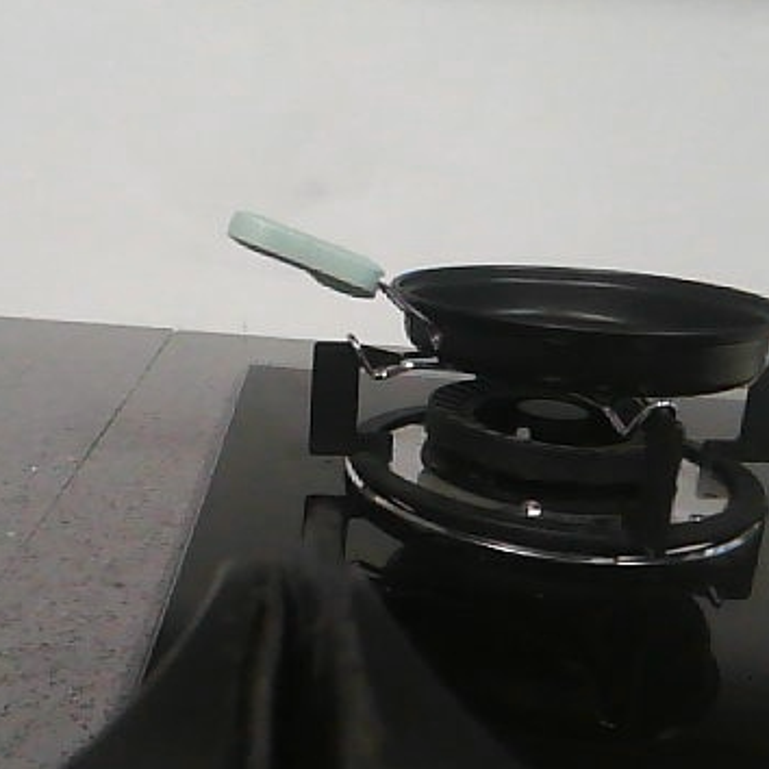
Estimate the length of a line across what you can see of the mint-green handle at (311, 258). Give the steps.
Real size ≈ 6.0 cm
Edges: (228, 224), (381, 286)
Apparent size = √((381 − 228)² + (286 − 224)²) = 165 px
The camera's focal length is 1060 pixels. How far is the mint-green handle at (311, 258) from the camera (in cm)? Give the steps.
Distance = focal length × real size / apparent size = 1060 × 6.0 / 165 = 38.5 cm
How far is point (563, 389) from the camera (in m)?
0.39
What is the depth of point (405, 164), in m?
0.72
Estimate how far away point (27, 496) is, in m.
0.45
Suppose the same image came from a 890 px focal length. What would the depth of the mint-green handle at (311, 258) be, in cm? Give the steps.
Distance = focal length × real size / apparent size = 890 × 6.0 / 165 = 32.4 cm
